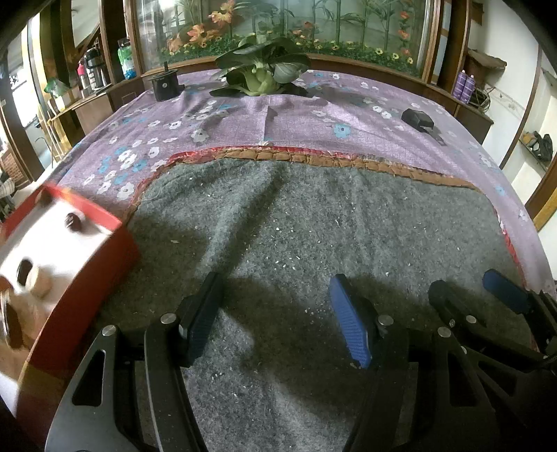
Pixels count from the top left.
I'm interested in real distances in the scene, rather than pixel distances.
Distance between the spot at (283,109) and the spot at (188,227) please
=> Taking depth into account, the spot at (283,109) and the spot at (188,227) are 22.9 centimeters apart.
Depth of the spot at (144,83) from the viewer?
=> From the lens, the spot at (144,83) is about 95.7 centimeters away.
Quick one: depth of the spot at (188,227)?
=> In camera coordinates, the spot at (188,227) has a depth of 14.5 centimeters.
distance from the spot at (107,254) to the spot at (313,383)?
=> The distance separating the spot at (107,254) and the spot at (313,383) is roughly 13.6 centimeters.
Length of the straight line joining the spot at (377,299) and the spot at (170,360)?
=> A string stretched from the spot at (377,299) to the spot at (170,360) would measure 11.4 centimeters.
Distance of the spot at (377,299) from the lens?
=> In camera coordinates, the spot at (377,299) has a depth of 11.5 centimeters.
i need the depth for the spot at (107,254)
=> The distance from the camera to the spot at (107,254) comes out to 9.9 centimeters.
Give the depth of the spot at (283,109) relative to the camera.
=> The photo places the spot at (283,109) at a depth of 27.7 centimeters.
